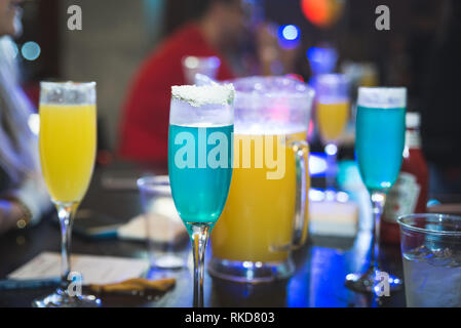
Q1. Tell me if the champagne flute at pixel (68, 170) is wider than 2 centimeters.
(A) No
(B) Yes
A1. B

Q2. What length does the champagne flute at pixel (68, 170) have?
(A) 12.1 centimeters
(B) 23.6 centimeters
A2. B

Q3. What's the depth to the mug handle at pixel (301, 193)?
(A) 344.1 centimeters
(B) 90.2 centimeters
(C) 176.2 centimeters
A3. B

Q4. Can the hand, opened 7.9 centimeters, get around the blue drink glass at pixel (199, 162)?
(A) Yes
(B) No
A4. A

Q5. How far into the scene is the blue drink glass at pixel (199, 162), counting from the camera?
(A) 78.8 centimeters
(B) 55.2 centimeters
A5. A

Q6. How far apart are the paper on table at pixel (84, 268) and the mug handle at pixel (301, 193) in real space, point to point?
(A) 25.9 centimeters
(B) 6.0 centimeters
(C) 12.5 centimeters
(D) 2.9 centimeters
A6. A

